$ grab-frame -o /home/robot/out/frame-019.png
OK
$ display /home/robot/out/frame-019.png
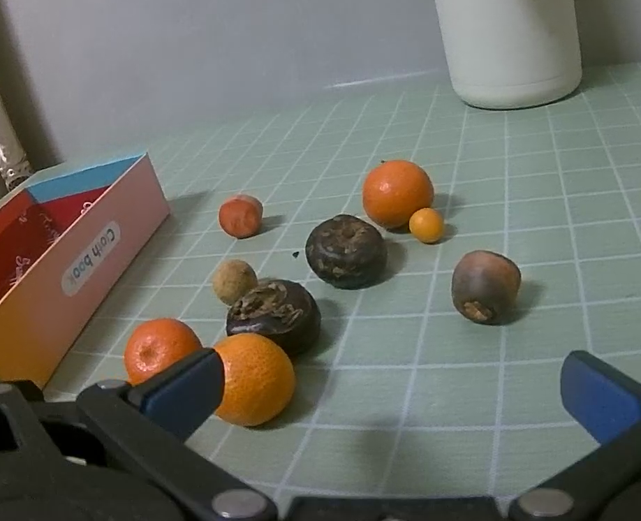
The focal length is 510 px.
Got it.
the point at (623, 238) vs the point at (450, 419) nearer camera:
The point at (450, 419).
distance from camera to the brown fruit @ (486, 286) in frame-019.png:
0.213 metres.
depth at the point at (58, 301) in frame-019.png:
0.308 metres.
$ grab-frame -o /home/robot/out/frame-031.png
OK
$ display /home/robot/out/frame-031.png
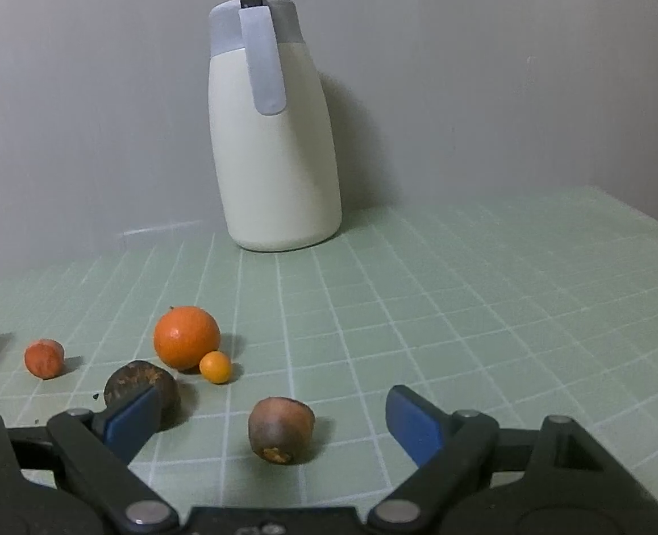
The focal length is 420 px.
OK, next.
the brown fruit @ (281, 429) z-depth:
0.174 metres.
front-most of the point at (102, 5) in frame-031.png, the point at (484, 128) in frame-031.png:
The point at (102, 5) in frame-031.png.
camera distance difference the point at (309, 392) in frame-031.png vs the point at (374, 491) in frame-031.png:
0.069 metres.
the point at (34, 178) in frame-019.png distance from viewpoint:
0.769 metres.
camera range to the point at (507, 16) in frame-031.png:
0.492 metres.
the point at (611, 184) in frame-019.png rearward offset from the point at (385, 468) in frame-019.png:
0.110 metres.
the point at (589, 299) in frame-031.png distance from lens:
0.290 metres.
